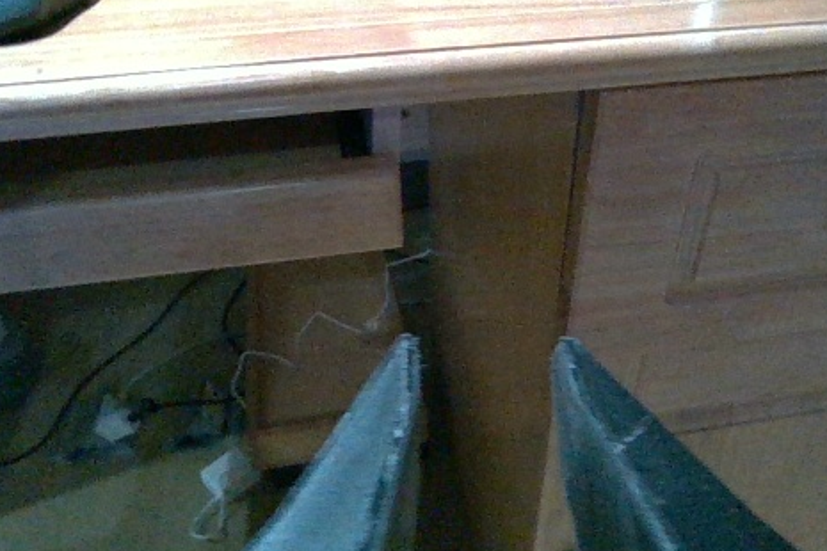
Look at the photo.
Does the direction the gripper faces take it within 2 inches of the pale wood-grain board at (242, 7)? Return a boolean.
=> False
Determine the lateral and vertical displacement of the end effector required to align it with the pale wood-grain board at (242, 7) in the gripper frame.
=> Left 10.3 centimeters; down 2.6 centimeters
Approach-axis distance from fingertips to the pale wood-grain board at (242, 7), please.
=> 29.4 centimeters
